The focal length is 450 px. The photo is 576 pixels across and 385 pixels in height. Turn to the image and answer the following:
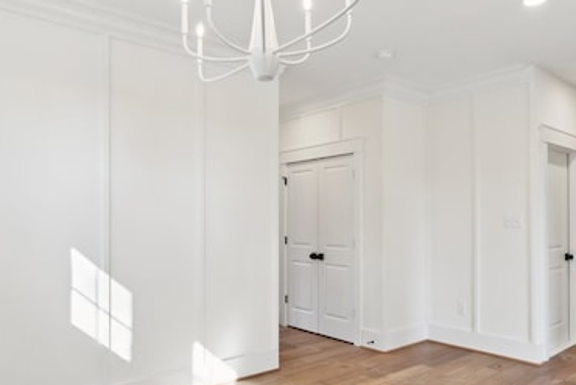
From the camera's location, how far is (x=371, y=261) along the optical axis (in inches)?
182

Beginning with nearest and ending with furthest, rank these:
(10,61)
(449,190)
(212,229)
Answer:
(10,61) < (212,229) < (449,190)

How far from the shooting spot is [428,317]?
15.8 ft

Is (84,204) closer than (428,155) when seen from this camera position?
Yes

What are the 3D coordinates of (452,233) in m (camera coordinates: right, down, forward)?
(1.78, 0.44, 4.66)

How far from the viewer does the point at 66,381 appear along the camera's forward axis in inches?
120

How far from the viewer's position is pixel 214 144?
3.78 meters

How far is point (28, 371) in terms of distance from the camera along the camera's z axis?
116 inches

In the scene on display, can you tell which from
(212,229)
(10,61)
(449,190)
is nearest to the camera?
(10,61)

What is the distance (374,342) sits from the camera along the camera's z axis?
4510mm

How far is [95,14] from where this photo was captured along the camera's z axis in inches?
130

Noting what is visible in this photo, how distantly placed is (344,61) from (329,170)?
1.41 metres

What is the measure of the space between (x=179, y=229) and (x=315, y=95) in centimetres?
247

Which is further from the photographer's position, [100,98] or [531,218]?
[531,218]

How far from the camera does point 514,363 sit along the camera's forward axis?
3.84 metres

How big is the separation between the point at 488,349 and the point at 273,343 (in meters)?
2.13

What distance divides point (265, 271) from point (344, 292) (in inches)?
51.6

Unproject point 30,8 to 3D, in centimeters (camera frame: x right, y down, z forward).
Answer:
(-158, -114, 311)

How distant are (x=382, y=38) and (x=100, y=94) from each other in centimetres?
213

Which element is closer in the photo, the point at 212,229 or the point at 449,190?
the point at 212,229

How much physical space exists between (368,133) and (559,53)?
1.90m

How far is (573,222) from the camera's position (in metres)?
4.57

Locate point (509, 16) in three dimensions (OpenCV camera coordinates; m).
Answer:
(1.59, -1.25, 3.13)
